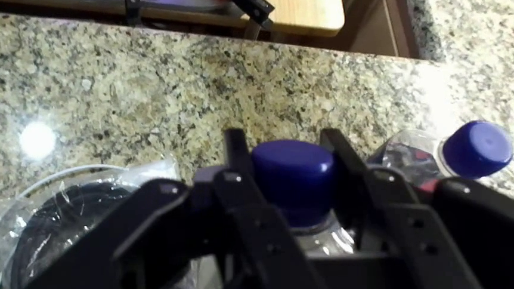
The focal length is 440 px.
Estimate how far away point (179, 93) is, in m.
0.442
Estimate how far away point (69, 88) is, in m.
0.429
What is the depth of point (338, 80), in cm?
47.7
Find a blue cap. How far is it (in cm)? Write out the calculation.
Location: (479, 145)
Opposite edges: (452, 169), (504, 130)
Span in the image = sqrt((504 - 452)**2 + (169 - 130)**2) = 65 px
Actual span ~ 3.5 cm
Distance from the camera = focal length * actual span / span in the image = 440 * 3.5 / 65 = 23.7 cm
